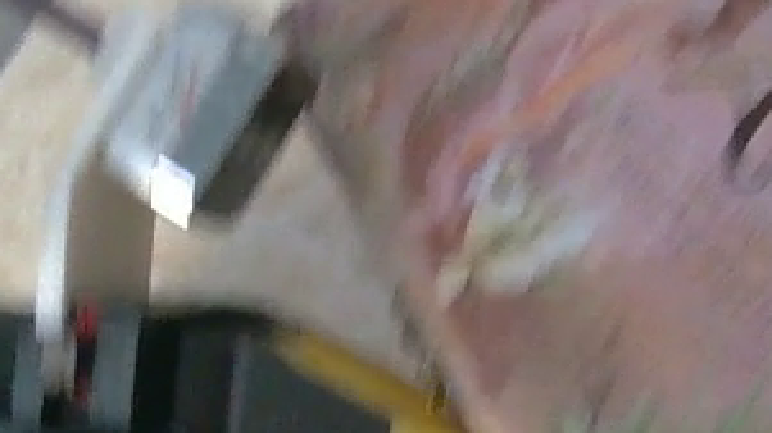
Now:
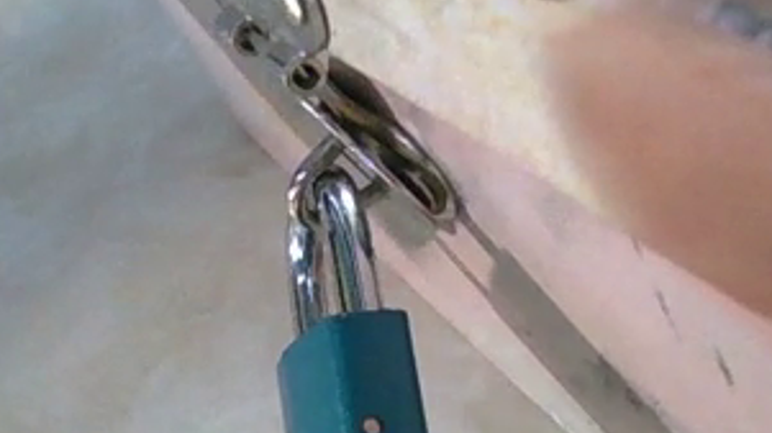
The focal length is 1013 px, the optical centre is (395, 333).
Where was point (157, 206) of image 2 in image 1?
hidden
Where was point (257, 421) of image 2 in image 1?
out of view
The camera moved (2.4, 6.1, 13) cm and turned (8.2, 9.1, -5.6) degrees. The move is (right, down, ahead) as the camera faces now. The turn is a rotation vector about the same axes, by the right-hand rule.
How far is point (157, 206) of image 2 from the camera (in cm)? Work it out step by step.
In image 1: hidden, so can't triangulate
Depth by eye ~ 20.6 cm
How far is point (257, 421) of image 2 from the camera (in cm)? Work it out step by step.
In image 1: out of view, so can't triangulate
Depth by eye ~ 15.7 cm
